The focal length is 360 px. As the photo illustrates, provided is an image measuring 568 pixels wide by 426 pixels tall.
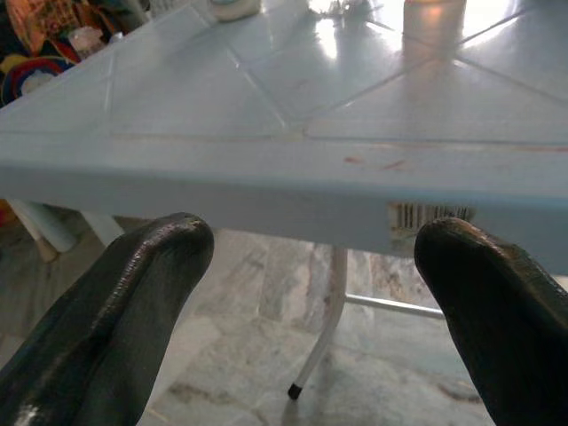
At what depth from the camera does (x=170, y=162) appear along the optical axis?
19.4cm

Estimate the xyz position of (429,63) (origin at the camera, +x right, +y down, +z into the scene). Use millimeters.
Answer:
(83, -86, 207)

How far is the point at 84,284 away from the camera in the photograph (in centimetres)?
6.5

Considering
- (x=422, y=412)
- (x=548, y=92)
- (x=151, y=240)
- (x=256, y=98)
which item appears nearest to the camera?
(x=151, y=240)

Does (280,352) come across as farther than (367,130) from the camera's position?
Yes

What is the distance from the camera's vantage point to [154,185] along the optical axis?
0.637ft

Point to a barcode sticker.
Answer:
[429,217]

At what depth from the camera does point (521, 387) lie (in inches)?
2.55

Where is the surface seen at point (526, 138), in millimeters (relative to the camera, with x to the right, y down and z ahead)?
(96, -30, 142)

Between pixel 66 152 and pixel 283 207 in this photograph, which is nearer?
pixel 283 207

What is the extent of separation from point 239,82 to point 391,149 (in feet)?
0.47

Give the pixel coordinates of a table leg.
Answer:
(327,332)

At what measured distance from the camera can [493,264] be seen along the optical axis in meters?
0.07

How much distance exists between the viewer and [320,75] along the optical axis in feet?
0.75

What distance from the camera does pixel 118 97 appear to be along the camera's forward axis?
295 mm

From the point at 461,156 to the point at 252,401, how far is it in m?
0.86

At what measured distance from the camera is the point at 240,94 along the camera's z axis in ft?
0.79

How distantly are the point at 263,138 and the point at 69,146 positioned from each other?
0.14m
